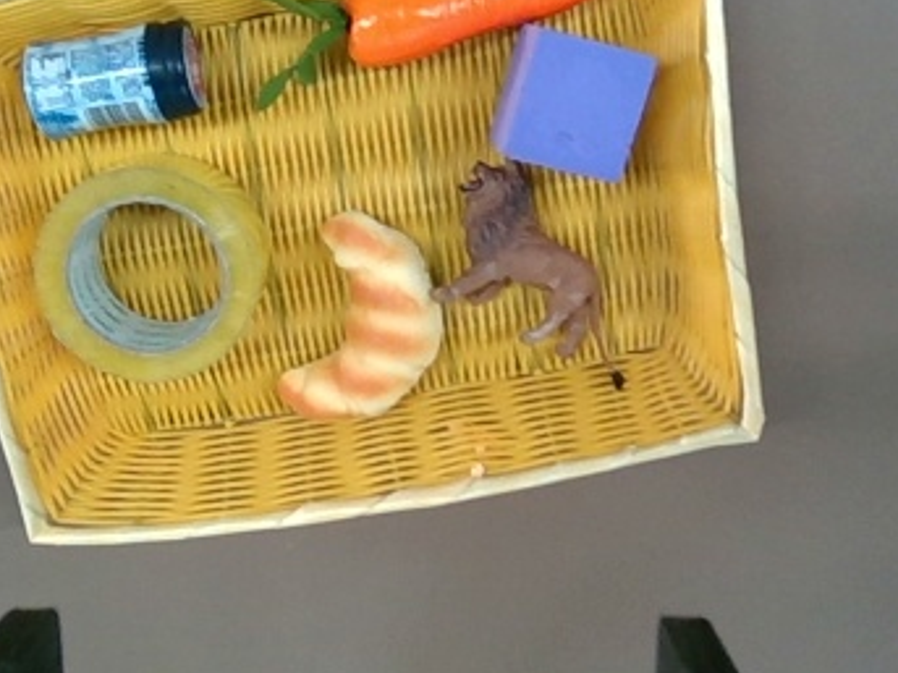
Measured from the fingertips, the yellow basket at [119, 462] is 420 mm away.
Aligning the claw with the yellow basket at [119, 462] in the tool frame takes 158 mm left and 88 mm down.
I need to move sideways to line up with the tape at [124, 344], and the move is 144 mm left.
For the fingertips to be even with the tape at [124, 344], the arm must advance 352 mm.
